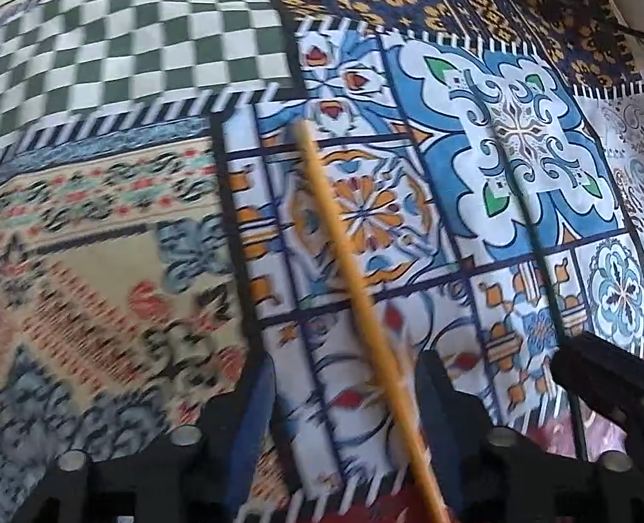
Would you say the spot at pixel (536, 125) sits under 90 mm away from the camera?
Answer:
No.
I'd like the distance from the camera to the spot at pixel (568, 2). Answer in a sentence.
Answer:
The z-distance from the camera to the spot at pixel (568, 2) is 214 mm.
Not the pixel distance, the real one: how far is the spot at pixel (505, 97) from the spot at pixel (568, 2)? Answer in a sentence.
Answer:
A string stretched from the spot at pixel (505, 97) to the spot at pixel (568, 2) would measure 147 mm.
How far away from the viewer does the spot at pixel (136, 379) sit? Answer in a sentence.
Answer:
The picture puts the spot at pixel (136, 379) at a depth of 120 mm.
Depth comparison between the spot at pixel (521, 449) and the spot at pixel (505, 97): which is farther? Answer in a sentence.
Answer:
Seen from the camera, of the spot at pixel (521, 449) and the spot at pixel (505, 97) the further one is the spot at pixel (505, 97).
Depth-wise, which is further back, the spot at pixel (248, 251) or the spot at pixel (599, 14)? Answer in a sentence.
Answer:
Of the spot at pixel (248, 251) and the spot at pixel (599, 14), the one sitting further away is the spot at pixel (599, 14).
